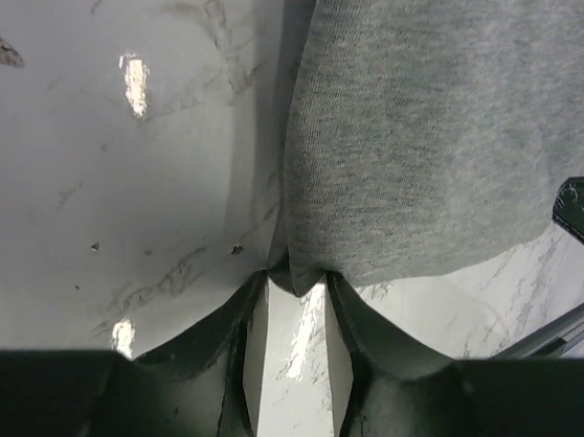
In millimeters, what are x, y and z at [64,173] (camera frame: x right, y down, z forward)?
(-54, -11, 97)

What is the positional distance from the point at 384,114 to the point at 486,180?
0.194 feet

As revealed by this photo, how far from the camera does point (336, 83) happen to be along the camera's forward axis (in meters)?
0.11

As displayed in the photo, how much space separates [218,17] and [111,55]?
0.092ft

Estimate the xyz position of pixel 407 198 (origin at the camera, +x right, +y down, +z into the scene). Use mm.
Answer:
(39, -7, 137)

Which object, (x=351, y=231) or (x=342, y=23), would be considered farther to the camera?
(x=351, y=231)

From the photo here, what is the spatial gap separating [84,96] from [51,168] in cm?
1.8

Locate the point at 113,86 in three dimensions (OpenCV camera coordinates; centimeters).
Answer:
(-4.1, -3.1, 9.6)

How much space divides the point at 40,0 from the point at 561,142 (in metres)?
0.21

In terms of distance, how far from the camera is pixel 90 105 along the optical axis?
0.10m

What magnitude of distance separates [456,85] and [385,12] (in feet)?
0.11

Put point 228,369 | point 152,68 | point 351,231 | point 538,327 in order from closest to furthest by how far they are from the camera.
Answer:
1. point 228,369
2. point 152,68
3. point 351,231
4. point 538,327

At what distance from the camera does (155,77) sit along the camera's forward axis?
0.330ft

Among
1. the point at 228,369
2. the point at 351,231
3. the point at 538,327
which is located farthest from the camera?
the point at 538,327

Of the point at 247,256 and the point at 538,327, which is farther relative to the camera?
the point at 538,327

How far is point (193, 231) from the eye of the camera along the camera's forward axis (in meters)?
0.13

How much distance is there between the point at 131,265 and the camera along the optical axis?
0.12 metres

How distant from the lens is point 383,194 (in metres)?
0.13

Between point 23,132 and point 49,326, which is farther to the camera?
point 49,326

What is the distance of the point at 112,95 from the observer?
0.317 ft

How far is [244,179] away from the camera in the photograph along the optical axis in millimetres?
129

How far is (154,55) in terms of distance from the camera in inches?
3.87
